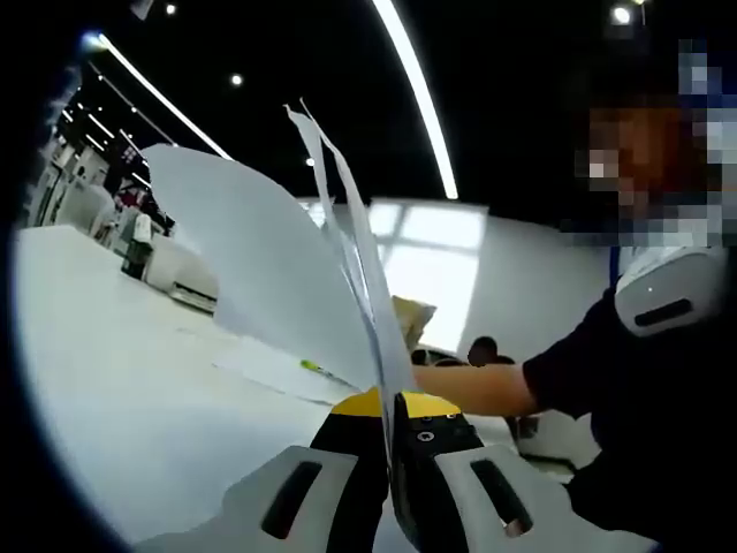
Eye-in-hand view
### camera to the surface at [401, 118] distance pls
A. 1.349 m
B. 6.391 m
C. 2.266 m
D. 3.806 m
C

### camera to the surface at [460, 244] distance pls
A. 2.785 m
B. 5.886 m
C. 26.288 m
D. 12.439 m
A

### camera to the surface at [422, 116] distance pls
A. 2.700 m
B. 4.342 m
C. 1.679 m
C

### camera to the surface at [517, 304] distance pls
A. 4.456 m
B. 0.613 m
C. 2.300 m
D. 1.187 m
C

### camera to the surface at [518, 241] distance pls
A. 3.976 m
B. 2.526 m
B

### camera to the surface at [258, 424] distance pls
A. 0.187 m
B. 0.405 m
A

